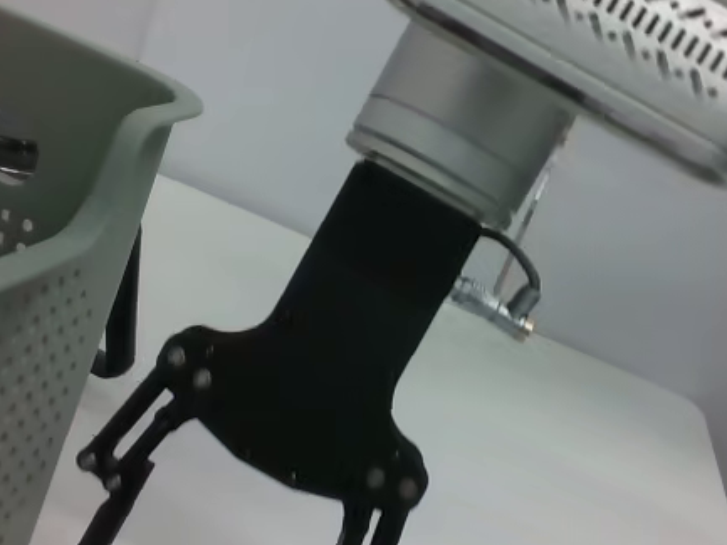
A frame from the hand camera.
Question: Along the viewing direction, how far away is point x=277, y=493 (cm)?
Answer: About 50.2 cm.

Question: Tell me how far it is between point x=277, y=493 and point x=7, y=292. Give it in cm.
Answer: About 27.3 cm.

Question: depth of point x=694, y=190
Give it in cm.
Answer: About 84.1 cm.

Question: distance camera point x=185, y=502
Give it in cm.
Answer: About 46.5 cm.

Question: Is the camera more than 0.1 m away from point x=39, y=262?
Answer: Yes.

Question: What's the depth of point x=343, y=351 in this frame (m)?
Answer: About 0.301 m.

